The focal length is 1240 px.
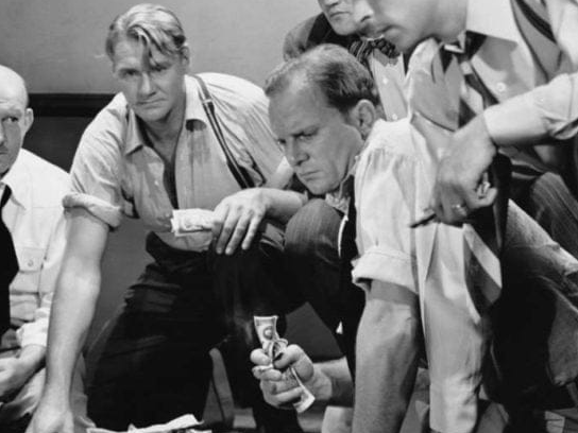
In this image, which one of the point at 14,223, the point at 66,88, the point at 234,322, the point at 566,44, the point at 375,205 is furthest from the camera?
the point at 66,88

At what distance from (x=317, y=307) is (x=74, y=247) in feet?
2.31

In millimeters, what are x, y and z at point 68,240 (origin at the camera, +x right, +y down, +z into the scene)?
(-568, 62, 3175)

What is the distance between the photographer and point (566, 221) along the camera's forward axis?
2.37 metres

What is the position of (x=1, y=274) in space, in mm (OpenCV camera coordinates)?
(-819, 165, 3510)

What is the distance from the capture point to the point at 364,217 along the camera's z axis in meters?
2.20

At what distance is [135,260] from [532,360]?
7.98 ft

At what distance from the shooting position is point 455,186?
1.81m

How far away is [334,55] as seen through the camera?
260 centimetres

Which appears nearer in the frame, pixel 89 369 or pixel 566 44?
pixel 566 44

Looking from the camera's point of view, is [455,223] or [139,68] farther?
[139,68]

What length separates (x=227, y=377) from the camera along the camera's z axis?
12.4ft

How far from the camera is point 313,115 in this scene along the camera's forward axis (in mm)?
2510

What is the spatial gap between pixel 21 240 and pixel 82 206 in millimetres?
500

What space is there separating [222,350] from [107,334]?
0.35m

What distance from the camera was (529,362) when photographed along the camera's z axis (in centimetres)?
210

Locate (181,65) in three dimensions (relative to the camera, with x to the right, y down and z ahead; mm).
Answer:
(-282, -397, 3227)

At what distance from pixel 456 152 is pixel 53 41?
113 inches

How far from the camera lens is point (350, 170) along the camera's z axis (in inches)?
101

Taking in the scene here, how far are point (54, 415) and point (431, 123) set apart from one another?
4.18 ft

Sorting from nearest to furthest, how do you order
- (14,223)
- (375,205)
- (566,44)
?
(566,44), (375,205), (14,223)

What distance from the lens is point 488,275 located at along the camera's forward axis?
208cm

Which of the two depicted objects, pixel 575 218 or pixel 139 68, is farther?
pixel 139 68
